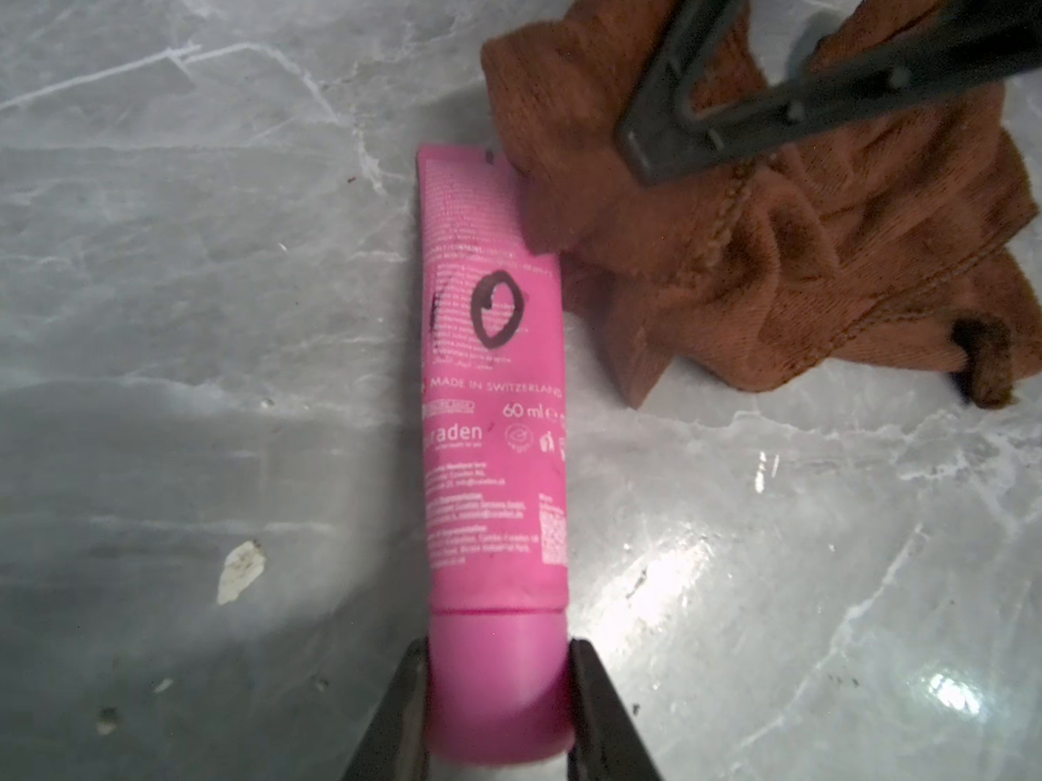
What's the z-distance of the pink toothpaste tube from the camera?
4 in.
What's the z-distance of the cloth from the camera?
6 in.
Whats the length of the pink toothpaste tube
5 in.
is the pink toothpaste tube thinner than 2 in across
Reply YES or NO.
YES.
